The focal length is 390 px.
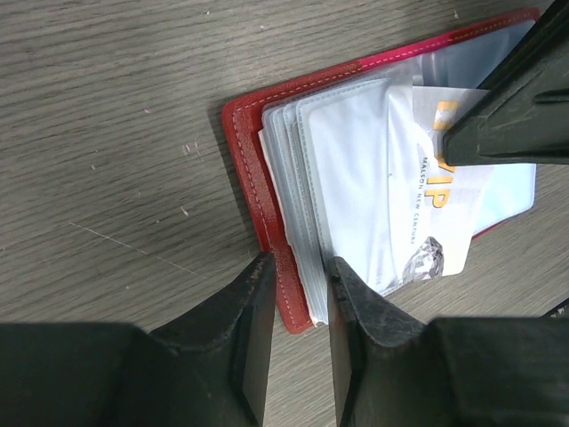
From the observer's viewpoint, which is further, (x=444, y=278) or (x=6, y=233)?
(x=444, y=278)

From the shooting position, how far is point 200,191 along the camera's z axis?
0.136 meters

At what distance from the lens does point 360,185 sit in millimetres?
144

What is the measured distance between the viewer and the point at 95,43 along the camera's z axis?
11.0cm

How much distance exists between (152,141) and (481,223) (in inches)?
5.96

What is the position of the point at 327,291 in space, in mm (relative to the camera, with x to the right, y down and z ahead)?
(16, 29, 144)

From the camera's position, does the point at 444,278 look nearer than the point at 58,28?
No

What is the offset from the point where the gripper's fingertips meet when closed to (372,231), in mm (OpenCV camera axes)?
(29, -11, 3)

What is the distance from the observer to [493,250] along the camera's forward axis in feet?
0.719

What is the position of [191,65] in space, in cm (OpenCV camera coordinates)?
(-2.9, -4.6, 12.2)

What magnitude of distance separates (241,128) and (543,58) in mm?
102

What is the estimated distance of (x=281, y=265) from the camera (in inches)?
6.12

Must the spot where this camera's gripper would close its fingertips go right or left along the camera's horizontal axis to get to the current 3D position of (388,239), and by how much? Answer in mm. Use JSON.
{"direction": "right", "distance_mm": 37}

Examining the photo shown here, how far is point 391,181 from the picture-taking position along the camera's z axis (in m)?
0.148

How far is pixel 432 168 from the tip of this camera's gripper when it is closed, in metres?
0.065

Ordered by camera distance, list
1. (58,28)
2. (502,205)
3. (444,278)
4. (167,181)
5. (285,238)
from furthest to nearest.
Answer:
(444,278) > (502,205) > (285,238) > (167,181) > (58,28)

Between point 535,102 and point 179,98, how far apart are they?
0.391 ft

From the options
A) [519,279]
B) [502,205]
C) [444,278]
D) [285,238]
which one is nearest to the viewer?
[285,238]

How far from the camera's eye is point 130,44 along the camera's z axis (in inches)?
4.49

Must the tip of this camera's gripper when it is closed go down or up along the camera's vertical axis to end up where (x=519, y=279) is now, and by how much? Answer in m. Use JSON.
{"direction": "down", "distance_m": 0.024}

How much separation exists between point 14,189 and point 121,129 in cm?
3.4

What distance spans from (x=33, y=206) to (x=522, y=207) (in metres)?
0.213

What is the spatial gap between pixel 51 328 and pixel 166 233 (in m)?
0.103

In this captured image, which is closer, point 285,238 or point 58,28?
point 58,28

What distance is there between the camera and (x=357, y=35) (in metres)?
0.141

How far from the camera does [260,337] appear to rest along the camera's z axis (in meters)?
0.108

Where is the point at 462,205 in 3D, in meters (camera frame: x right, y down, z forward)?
(0.078, -0.003, 0.163)
